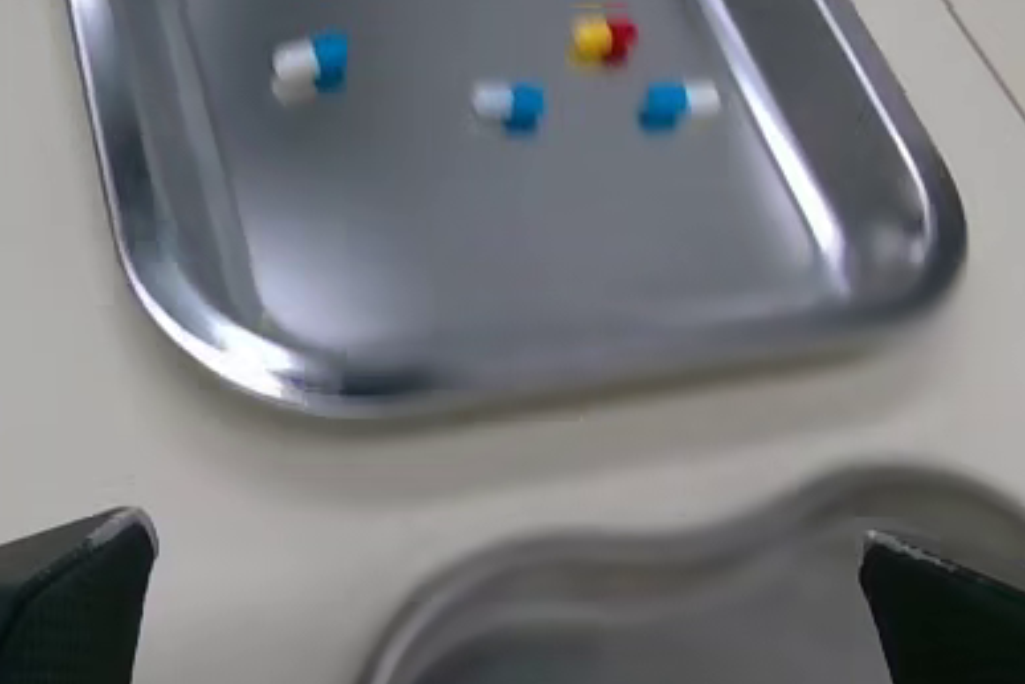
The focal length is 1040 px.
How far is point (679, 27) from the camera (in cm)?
30.1
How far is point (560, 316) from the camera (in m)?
0.244
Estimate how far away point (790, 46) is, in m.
0.291
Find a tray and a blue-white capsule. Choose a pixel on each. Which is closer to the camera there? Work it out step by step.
Tray: at (311, 290), depth ≈ 23.3 cm
Blue-white capsule: at (512, 104), depth ≈ 26.6 cm
Compare the depths: 23.3 < 26.6
Answer: tray
